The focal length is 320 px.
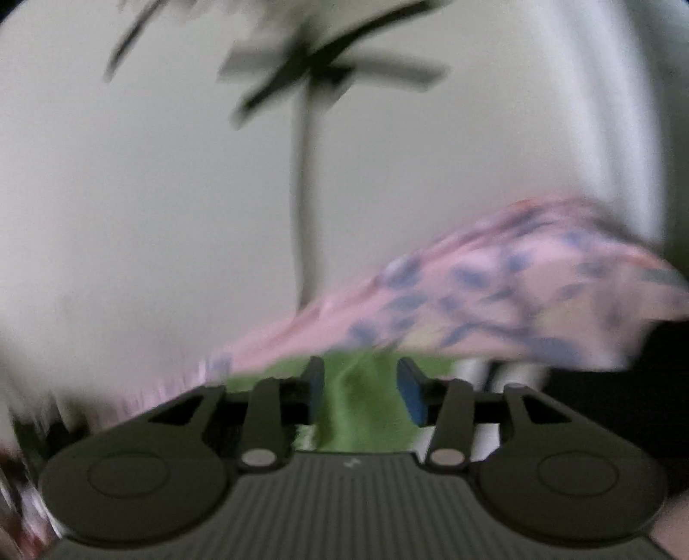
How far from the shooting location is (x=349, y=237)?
360mm

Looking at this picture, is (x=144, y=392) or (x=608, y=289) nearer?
(x=608, y=289)

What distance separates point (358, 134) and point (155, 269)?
0.310m

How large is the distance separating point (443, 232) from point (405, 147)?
0.108 metres

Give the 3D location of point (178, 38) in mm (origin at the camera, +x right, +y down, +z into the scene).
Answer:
(-194, -273, 232)

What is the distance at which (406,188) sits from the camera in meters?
0.334

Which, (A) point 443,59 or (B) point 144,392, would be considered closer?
(A) point 443,59

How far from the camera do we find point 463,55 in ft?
0.853

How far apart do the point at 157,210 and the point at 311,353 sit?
258 mm

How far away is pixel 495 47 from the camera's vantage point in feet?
0.826

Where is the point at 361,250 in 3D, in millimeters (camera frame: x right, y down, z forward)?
(8, -40, 368)

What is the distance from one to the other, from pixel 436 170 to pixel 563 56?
222mm

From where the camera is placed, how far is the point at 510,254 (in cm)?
30.2

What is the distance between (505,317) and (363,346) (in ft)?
0.462

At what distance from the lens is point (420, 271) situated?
14.26 inches

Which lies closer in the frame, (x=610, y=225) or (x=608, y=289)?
(x=608, y=289)

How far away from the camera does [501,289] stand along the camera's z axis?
276 mm

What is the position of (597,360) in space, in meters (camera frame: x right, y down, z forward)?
(0.163, 0.050, 0.164)

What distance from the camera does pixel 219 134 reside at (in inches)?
11.63

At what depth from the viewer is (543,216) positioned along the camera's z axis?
306 mm

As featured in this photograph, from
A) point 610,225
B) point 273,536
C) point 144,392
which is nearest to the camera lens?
point 273,536

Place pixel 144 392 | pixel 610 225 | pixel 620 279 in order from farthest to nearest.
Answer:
pixel 144 392
pixel 610 225
pixel 620 279

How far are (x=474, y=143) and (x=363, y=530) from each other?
357 mm
